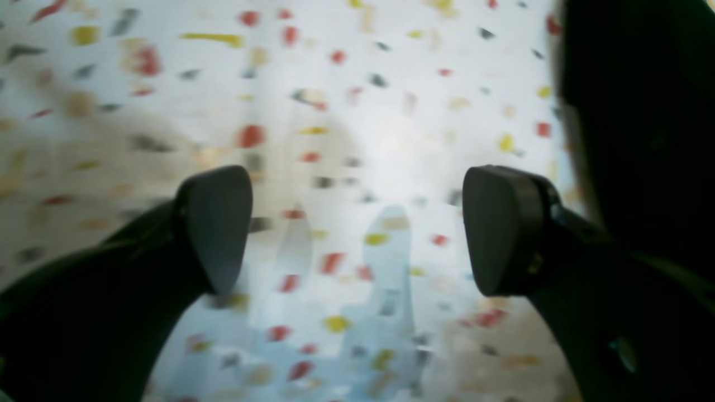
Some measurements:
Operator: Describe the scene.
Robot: Two dark gripper fingers reach in from the left and right over a pale surface covered in red, yellow, tan and dark grey specks. The surface is shiny, with soft reflections on it. A dark shape fills the upper right edge.
Operator: Find the depth of the speckled table @ (358, 84). Roughly is fine. Don't use digits.
Robot: seventeen centimetres
Operator: How far back from the lens is the spot at (532, 348)? Roughly is fine. Don't use digits.
Robot: eighteen centimetres
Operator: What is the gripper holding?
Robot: Nothing; it's empty.
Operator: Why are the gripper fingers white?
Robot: They aren't; they're black.
Operator: What is the depth value of the spot at (556, 90)? Roughly is fine. Don't use digits.
Robot: eighteen centimetres
Operator: Say how far the spot at (553, 382) is from the speckled table @ (358, 84). Roughly is fine. Don't use digits.
Robot: twenty-one centimetres
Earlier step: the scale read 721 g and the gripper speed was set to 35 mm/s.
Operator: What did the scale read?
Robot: 721 g
